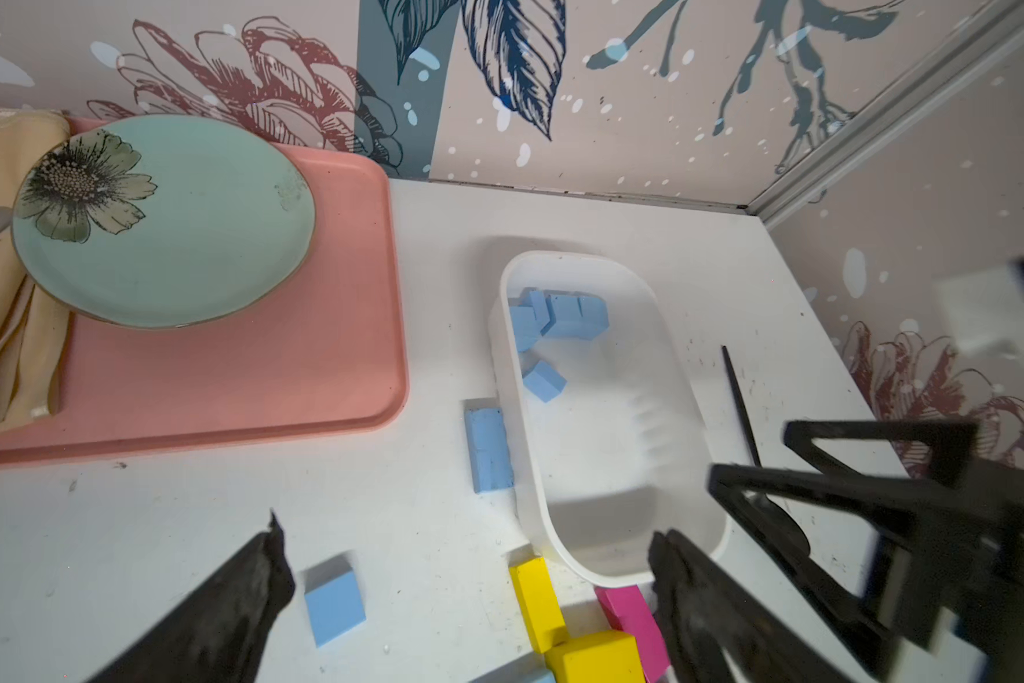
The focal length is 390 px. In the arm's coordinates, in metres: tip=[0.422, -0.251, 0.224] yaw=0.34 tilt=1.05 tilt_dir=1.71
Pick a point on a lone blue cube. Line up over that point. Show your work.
Lone blue cube: pixel (335, 600)
Going straight down, the gripper lands at: (367, 569)
Error right in the picture ≈ -0.019 m
Error up in the picture ≈ -0.015 m
Picture right, in the arm's axes = (cos(yaw), sin(yaw)) = (cos(0.34), sin(0.34)) = (0.943, 0.333)
Picture up, in the arm's axes = (-sin(yaw), cos(yaw)) = (-0.333, 0.943)
Move = error right × picture right + error up × picture up = -0.019 × (0.943, 0.333) + (-0.015) × (-0.333, 0.943) = (-0.013, -0.020) m
Goal = tip + move = (0.422, -0.251) + (-0.013, -0.020) = (0.409, -0.271) m
Distance to move = √((-0.013)² + (-0.020)²) = 0.024 m
Already lined up (within 0.02 m)? 0.024 ≥ 0.02, so no
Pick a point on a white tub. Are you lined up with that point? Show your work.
White tub: pixel (605, 458)
Going straight down, the gripper lands at: (367, 569)
Error right in the picture ≈ 0.201 m
Error up in the picture ≈ 0.083 m
Picture right, in the arm's axes = (cos(yaw), sin(yaw)) = (cos(0.34), sin(0.34)) = (0.943, 0.333)
Picture up, in the arm's axes = (-sin(yaw), cos(yaw)) = (-0.333, 0.943)
Move = error right × picture right + error up × picture up = 0.201 × (0.943, 0.333) + 0.083 × (-0.333, 0.943) = (0.162, 0.145) m
Goal = tip + move = (0.422, -0.251) + (0.162, 0.145) = (0.584, -0.106) m
Distance to move = √(0.162² + 0.145²) = 0.217 m
Lined up (within 0.02 m)? 0.217 ≥ 0.02, so no
